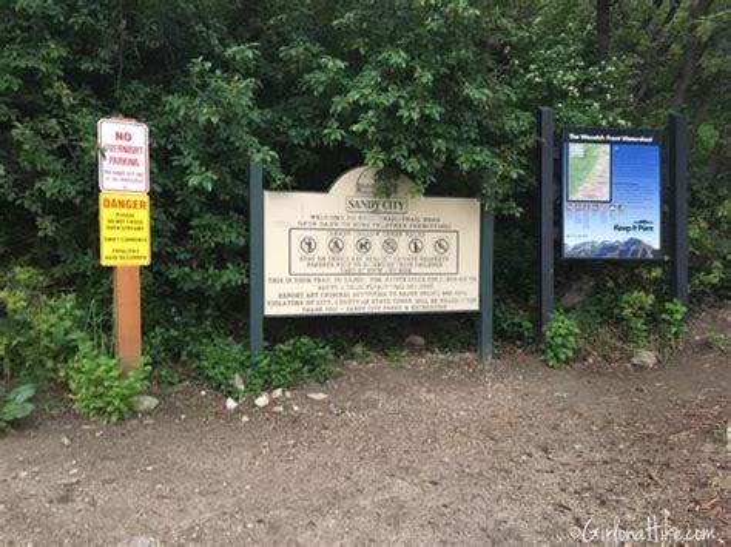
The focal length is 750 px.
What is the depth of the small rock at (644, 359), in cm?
685.2
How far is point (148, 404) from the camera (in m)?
5.316
